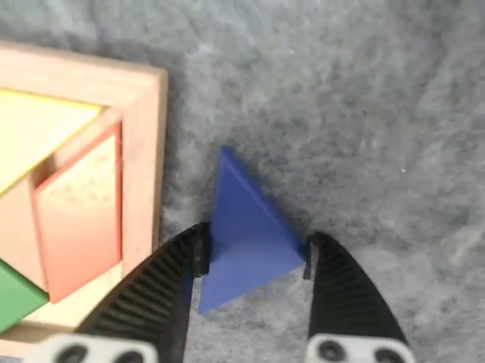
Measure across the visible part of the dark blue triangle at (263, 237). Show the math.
Actual span ≈ 3.1 cm
Opposite edges: (210, 230), (300, 242)
Apparent span = √((300 − 210)² + (242 − 230)²) = 91 px
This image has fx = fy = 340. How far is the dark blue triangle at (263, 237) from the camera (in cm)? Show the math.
Distance = focal length × actual span / apparent span = 340 × 3.1 / 91 = 11.6 cm
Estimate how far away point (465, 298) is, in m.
0.129
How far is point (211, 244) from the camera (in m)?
0.118
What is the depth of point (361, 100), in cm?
9.7
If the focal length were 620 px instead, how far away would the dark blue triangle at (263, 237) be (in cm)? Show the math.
Distance = focal length × actual span / apparent span = 620 × 3.1 / 91 = 21.1 cm
